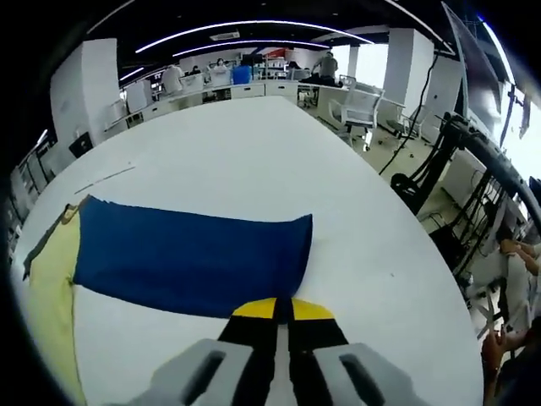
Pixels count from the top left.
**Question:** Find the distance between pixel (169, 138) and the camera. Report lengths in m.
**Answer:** It's about 0.38 metres away.

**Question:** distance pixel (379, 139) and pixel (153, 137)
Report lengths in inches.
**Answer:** It's about 124 inches.

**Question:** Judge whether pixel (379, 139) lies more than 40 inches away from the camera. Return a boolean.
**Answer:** true

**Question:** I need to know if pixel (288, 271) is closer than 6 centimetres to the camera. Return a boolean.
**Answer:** false

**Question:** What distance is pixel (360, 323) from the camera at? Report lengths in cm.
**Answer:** Looks like 11 centimetres.

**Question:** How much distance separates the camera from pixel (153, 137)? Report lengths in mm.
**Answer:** I'd estimate 407 millimetres.

